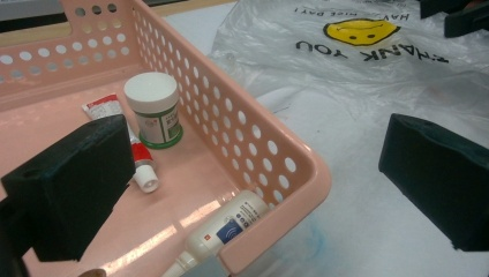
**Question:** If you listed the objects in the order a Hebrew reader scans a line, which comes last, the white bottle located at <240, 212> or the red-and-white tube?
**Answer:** the red-and-white tube

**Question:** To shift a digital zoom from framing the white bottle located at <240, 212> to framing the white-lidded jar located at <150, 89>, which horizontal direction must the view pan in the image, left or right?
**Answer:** left

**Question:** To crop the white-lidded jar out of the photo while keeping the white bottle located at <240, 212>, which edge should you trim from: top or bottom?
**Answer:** top

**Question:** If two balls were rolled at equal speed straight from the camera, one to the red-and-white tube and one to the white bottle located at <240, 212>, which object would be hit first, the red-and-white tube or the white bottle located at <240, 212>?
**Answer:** the white bottle

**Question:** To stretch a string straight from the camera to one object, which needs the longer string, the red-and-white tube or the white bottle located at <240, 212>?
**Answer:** the red-and-white tube

